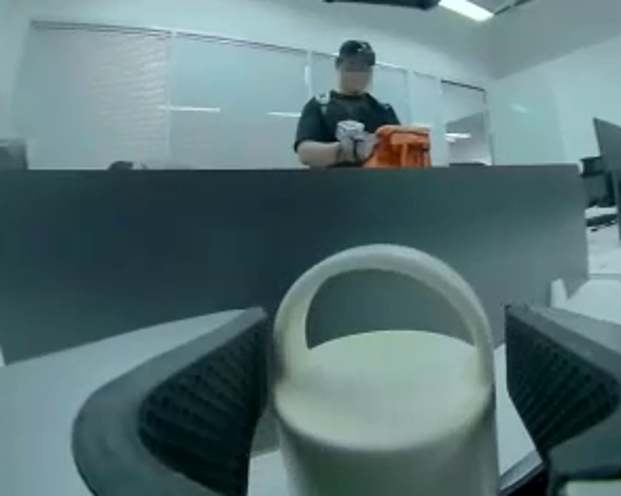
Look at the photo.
Determine whether the spot at pixel [422, 81] is positioned at a distance of less than 2.3 metres from the camera. (yes/no)
=> no
From the camera, how far is the spot at pixel [321, 183]? No need to be exact. Answer in a sentence.
=> The range from the camera to the spot at pixel [321, 183] is 0.3 metres.
The spot at pixel [433, 75] and the spot at pixel [257, 64]: which is further from the camera? Answer in a sentence.
=> Between the spot at pixel [433, 75] and the spot at pixel [257, 64], the more distant from the lens is the spot at pixel [433, 75].
